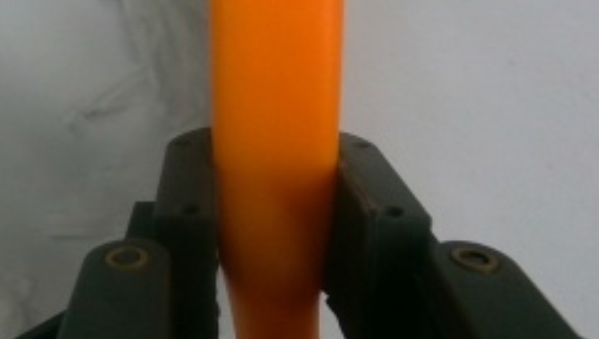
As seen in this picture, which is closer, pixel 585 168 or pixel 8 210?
pixel 8 210

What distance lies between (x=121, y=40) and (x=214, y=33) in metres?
0.069

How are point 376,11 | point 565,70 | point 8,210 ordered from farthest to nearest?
point 565,70 > point 376,11 > point 8,210

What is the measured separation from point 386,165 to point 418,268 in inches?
0.84

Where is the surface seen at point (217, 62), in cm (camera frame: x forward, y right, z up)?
(8.5, -1.3, 1.7)

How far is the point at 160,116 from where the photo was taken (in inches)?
5.74

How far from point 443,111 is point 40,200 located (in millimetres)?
124

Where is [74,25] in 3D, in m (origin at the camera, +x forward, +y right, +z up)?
(0.137, -0.061, 0.039)

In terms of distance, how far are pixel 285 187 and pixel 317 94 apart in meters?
0.016

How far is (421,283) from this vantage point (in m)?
0.078

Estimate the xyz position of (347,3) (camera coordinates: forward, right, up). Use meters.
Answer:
(0.160, 0.014, 0.049)

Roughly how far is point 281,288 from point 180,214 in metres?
0.027

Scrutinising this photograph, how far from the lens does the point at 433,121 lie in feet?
0.572

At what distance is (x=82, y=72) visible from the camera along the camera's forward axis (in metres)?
0.139

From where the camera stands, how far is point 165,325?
0.058 meters

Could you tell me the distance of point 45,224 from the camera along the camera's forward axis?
0.142 m

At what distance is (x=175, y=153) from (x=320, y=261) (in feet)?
0.105

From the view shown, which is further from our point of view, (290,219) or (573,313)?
(573,313)

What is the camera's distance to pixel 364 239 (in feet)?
0.261

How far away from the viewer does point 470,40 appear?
6.87 inches

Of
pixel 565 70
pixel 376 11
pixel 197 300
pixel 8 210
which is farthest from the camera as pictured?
pixel 565 70

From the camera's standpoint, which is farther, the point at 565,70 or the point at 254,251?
the point at 565,70

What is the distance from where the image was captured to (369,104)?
6.58 inches
